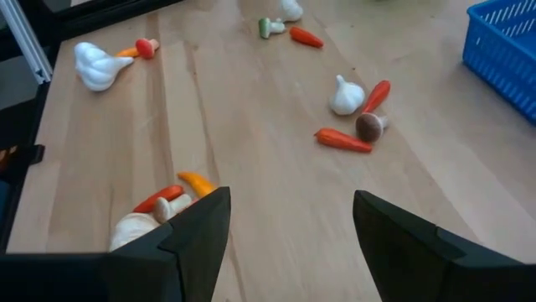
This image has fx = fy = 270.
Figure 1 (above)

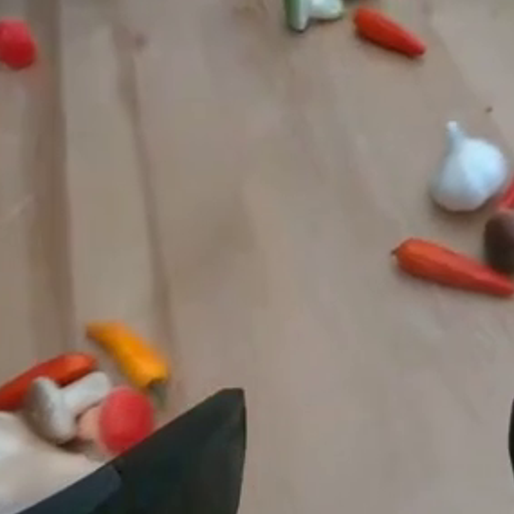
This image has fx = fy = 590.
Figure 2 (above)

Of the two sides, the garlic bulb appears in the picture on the right.
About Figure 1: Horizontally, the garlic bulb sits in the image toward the left.
